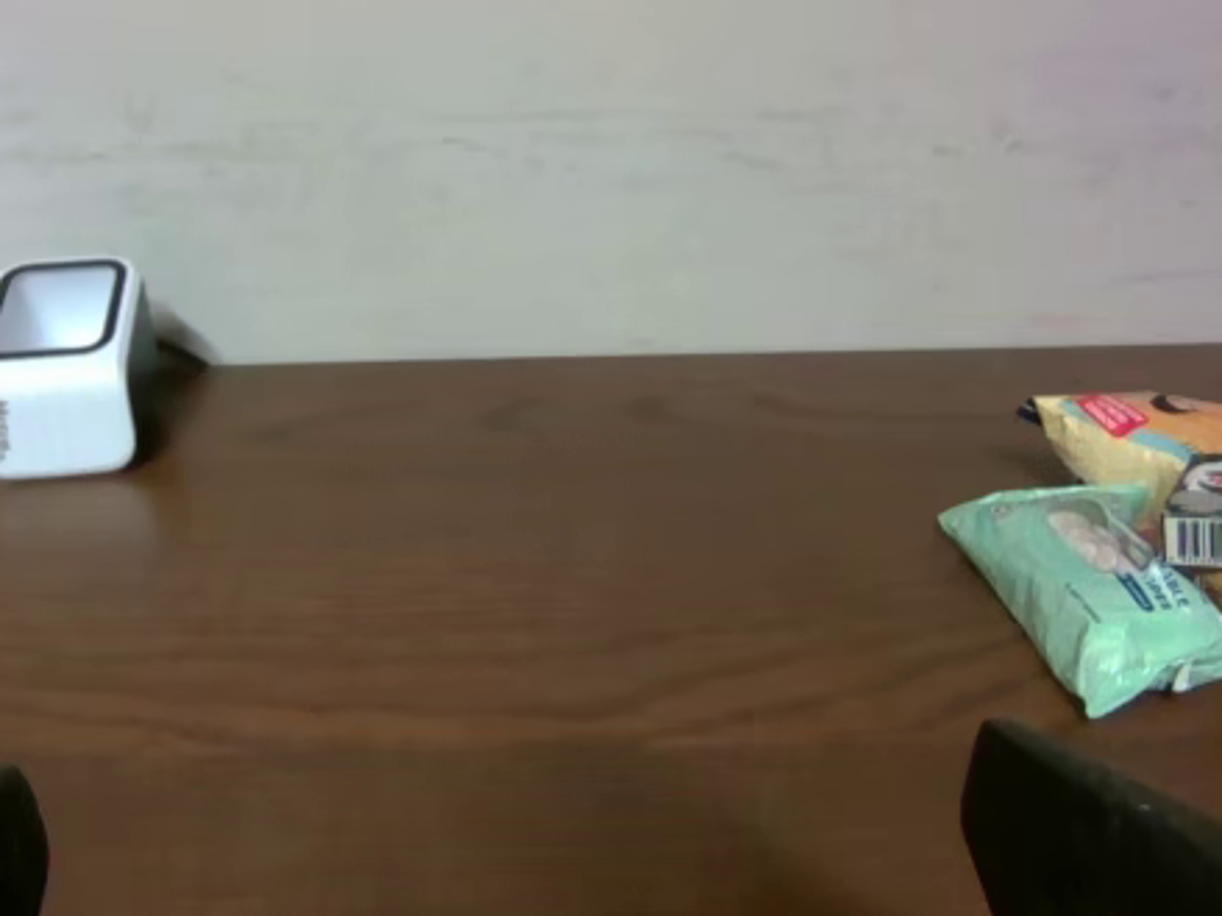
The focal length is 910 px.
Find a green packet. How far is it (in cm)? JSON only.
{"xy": [1134, 636], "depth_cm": 31.9}
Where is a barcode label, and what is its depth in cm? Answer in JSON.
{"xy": [1206, 541], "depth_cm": 32.7}
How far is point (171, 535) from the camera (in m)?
0.44
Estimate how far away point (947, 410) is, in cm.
53.3
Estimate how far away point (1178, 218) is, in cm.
55.1
